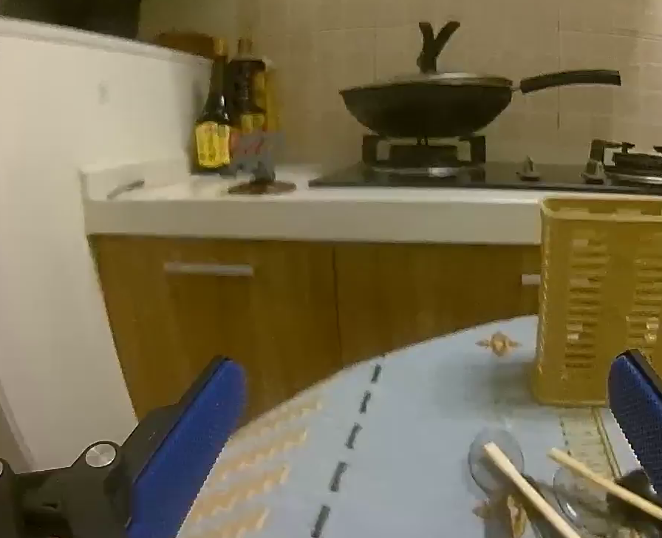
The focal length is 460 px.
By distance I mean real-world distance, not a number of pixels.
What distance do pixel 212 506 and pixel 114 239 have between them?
1.623 ft

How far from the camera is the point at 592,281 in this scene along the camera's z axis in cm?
25.5

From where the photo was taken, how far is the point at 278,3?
1.012 m

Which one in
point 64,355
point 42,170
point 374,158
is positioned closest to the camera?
point 42,170

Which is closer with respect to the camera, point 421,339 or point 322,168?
point 421,339

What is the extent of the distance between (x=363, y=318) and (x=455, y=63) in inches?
27.81

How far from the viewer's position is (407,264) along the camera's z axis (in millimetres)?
534

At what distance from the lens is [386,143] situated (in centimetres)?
81.0

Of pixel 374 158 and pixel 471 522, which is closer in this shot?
pixel 471 522

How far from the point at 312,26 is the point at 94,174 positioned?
2.206ft

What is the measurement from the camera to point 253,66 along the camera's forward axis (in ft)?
3.017

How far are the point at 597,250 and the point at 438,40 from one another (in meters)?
0.543

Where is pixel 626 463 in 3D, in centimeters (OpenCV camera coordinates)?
(17.3, 12.6, 21.8)

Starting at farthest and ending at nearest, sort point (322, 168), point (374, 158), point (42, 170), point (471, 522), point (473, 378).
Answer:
point (322, 168) > point (374, 158) > point (42, 170) > point (473, 378) > point (471, 522)

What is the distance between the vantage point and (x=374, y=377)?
36.6cm

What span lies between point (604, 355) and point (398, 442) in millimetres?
153

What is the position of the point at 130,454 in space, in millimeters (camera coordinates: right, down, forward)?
(-40, 36, 77)

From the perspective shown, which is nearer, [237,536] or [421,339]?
[237,536]

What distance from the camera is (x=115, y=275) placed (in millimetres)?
649

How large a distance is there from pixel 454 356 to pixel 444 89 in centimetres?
42.7

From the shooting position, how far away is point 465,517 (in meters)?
0.214

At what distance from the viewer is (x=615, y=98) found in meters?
0.879

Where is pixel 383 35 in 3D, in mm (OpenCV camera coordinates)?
(107, -554, 978)
